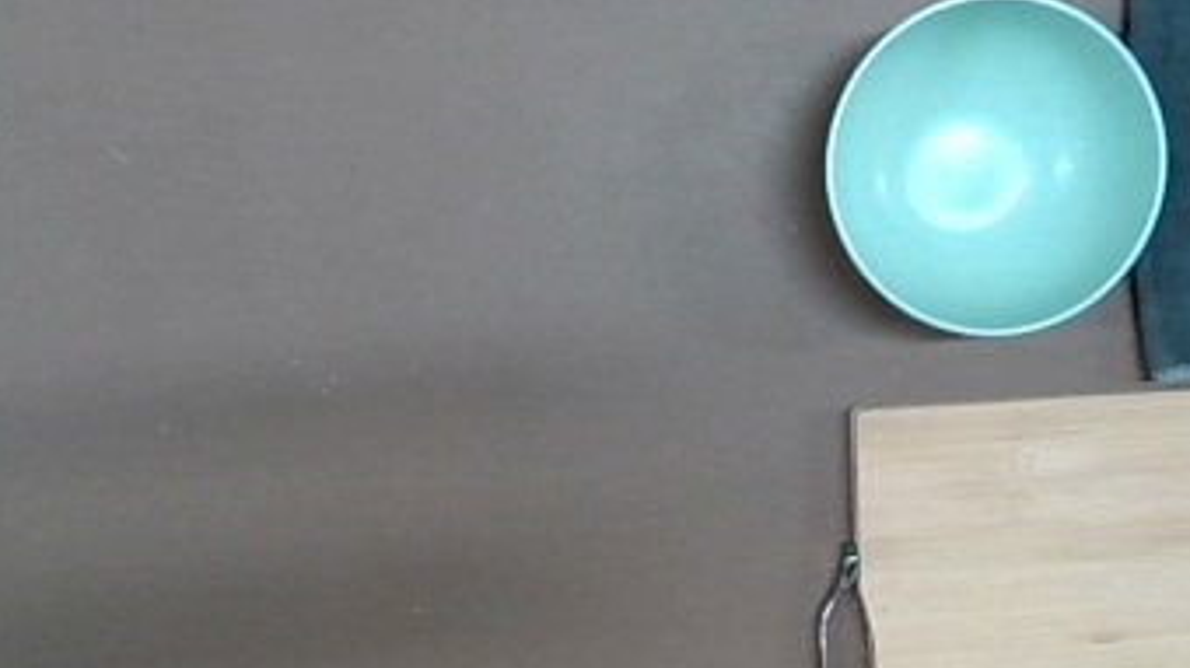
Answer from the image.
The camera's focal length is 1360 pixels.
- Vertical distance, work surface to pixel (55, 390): 0.0cm
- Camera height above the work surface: 58.3cm
